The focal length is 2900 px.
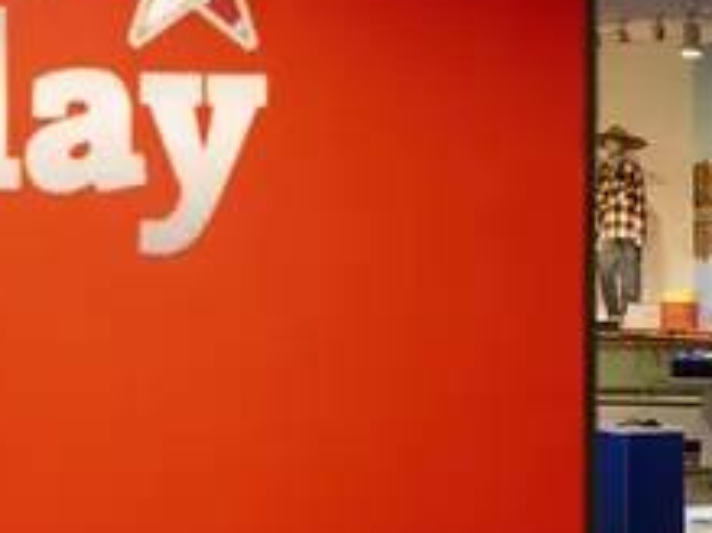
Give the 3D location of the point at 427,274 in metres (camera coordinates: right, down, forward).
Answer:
(0.12, 0.01, 4.92)

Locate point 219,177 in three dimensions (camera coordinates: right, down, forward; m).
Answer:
(-0.23, -0.15, 4.79)

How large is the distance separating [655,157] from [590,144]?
52.7ft

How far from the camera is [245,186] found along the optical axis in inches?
190

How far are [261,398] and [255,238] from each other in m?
0.27

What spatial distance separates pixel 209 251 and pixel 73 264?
0.23 meters

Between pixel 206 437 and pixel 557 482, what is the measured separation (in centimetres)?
63

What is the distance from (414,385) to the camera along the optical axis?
4932mm

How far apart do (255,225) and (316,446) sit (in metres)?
0.39

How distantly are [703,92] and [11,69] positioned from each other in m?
16.5

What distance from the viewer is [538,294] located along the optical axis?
4.99 metres

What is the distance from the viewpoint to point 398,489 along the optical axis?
16.2 ft

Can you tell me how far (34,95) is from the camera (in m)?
4.68

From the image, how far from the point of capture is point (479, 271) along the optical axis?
4950 millimetres

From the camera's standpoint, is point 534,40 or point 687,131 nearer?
point 534,40

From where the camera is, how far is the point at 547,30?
495cm

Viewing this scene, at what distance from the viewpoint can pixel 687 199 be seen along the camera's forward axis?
20832mm

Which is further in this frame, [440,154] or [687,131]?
[687,131]

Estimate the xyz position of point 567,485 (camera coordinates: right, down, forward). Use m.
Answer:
(0.37, 0.38, 5.02)

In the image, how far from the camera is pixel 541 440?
5002mm
